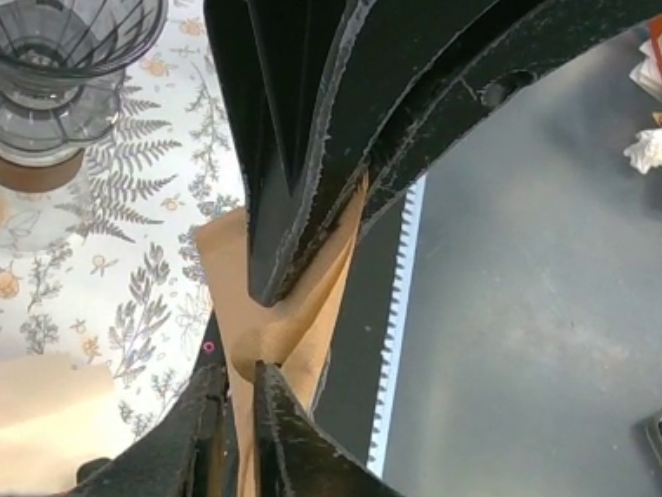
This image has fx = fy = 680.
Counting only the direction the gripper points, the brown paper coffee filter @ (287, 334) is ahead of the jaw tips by 2.1 cm.
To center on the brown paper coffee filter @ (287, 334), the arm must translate right.
